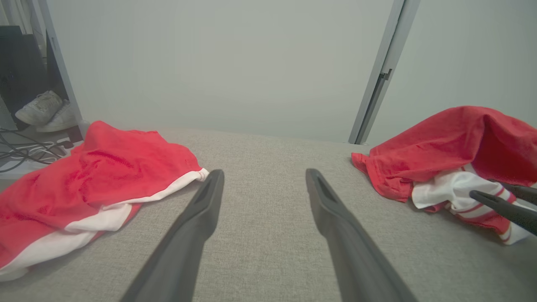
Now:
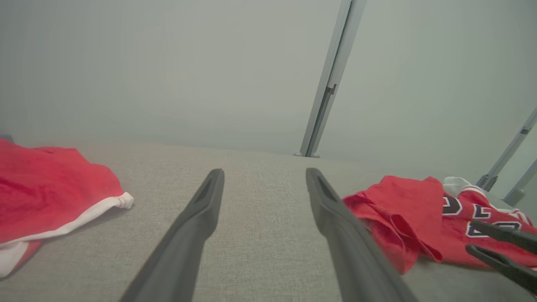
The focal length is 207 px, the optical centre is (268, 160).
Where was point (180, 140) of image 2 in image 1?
[232, 129]
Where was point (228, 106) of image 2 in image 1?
[277, 96]
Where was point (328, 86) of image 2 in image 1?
[382, 72]
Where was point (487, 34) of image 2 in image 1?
out of view
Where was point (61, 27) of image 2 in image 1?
[133, 28]
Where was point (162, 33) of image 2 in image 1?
[219, 27]
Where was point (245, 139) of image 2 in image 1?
[293, 128]
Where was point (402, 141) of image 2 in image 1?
hidden
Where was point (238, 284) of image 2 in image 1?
[308, 252]
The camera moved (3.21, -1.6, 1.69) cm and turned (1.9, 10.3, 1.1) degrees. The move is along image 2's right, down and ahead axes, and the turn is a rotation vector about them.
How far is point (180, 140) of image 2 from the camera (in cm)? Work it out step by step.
In image 1: (232, 129)
Lens distortion: small
Without the rotation = (232, 129) rotated by (-1.9, -10.3, -1.1) degrees = (192, 136)
Shift in x = 192 - 180 = 12 px
Pixels from centre = 192 - 268 = -76 px
Depth = (focal length × move right - pixels from centre × move ahead) / shift = (207 × 3.21 - (-76) × 1.69) / 12 = (664.47 - (-128.44)) / 12 = 792.91 / 12 = 66.1 cm
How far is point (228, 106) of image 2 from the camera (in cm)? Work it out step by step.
In image 1: (277, 96)
Lens distortion: small
Without the rotation = (277, 96) rotated by (-1.9, -10.3, -1.1) degrees = (239, 103)
Shift in x = 239 - 228 = 11 px
Pixels from centre = 239 - 268 = -29 px
Depth = (focal length × move right - pixels from centre × move ahead) / shift = (207 × 3.21 - (-29) × 1.69) / 11 = (664.47 - (-49.01)) / 11 = 713.48 / 11 = 64.9 cm
